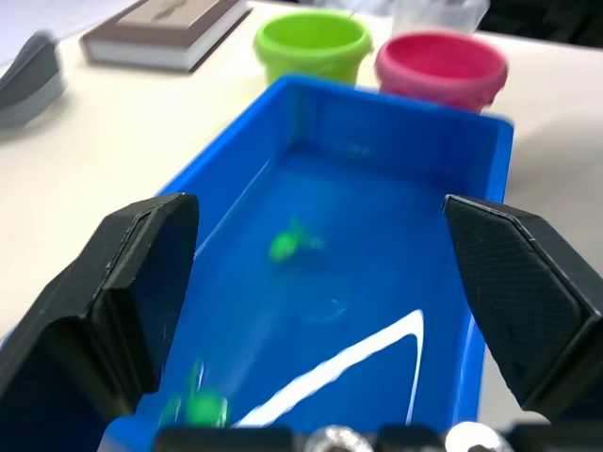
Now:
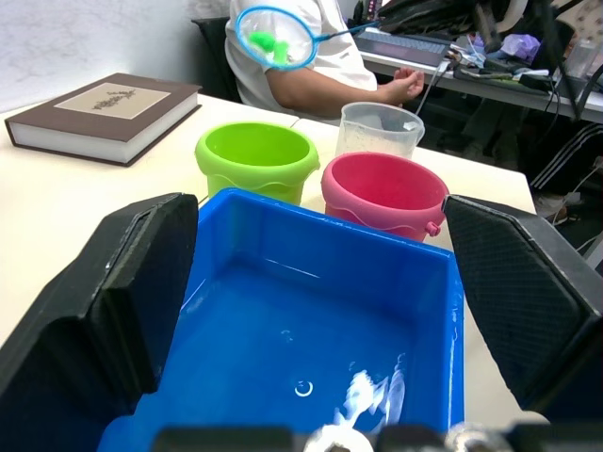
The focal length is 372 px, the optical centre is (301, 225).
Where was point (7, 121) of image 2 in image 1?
[84, 38]
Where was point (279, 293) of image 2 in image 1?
[338, 172]
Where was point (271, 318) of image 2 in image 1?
[332, 192]
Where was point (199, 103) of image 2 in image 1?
[250, 6]
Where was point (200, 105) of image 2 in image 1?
[251, 9]
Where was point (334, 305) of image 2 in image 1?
[389, 180]
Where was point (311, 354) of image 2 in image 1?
[368, 219]
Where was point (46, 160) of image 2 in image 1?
[120, 74]
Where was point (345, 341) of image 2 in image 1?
[399, 209]
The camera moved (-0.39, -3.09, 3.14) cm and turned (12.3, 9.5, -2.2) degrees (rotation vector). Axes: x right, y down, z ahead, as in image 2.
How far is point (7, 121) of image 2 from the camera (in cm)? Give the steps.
Same point in image 1: (84, 38)
Lens distortion: small
Corrected for the turn = (84, 38) rotated by (-12.3, -9.5, 2.2) degrees = (22, 105)
Disparity in y = 105 - 121 = -16 px
Pixels from centre = 105 - 225 = -120 px
Depth = (focal length * move down - pixels from centre * move ahead) / disparity = (372 * (-3.09) - (-120) * 3.14) / (-16) = (-1149.48 - (-376.8)) / (-16) = -772.68 / (-16) = 48.3 cm
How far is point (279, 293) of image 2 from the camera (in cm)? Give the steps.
Same point in image 1: (338, 172)
Lens distortion: small
Corrected for the turn = (338, 172) rotated by (-12.3, -9.5, 2.2) degrees = (276, 253)
Disparity in y = 253 - 293 = -40 px
Pixels from centre = 253 - 225 = 28 px
Depth = (focal length * move down - pixels from centre * move ahead) / disparity = (372 * (-3.09) - 28 * 3.14) / (-40) = (-1149.48 - 87.92) / (-40) = -1237.4 / (-40) = 30.9 cm
